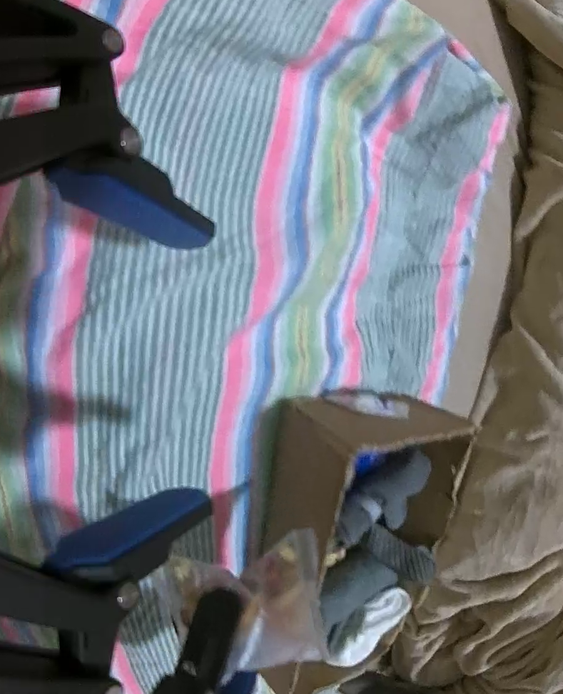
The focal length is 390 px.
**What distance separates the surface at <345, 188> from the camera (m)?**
0.212 m.

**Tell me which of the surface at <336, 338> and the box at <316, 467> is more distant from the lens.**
The surface at <336, 338>.

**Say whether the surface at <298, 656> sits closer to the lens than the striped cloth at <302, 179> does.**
Yes.

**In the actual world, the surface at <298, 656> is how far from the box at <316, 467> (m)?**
0.096 m.

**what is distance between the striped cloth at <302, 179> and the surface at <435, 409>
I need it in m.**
0.174 m.

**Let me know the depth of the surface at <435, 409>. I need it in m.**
0.249 m.

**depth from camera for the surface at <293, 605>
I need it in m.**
0.141 m.

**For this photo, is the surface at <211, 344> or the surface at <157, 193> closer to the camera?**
The surface at <157, 193>.

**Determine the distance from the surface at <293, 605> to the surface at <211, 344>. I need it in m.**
0.128 m.

